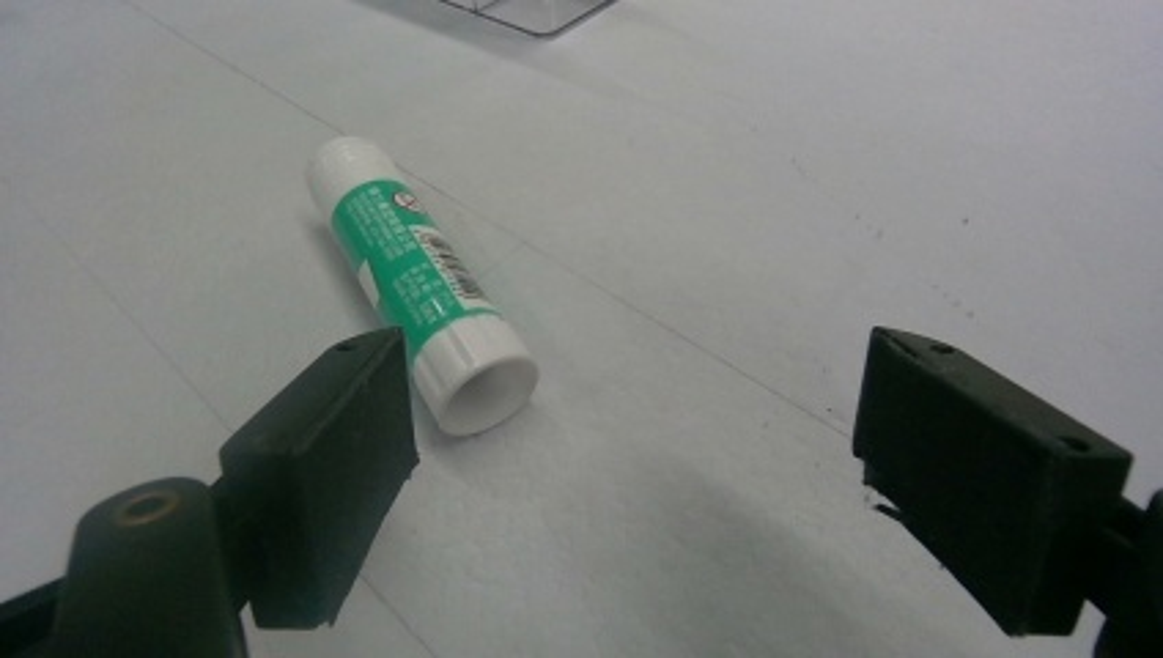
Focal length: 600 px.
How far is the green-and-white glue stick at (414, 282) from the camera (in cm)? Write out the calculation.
Actual span ≈ 2.3 cm
Endpoints: (375, 306), (457, 257)
Span in pixels = √((457 - 375)² + (306 - 257)²) = 96 px
Distance = focal length × actual span / span in pixels = 600 × 2.3 / 96 = 14.4 cm
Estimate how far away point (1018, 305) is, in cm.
16.5
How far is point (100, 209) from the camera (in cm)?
19.7
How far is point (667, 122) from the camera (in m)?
0.220
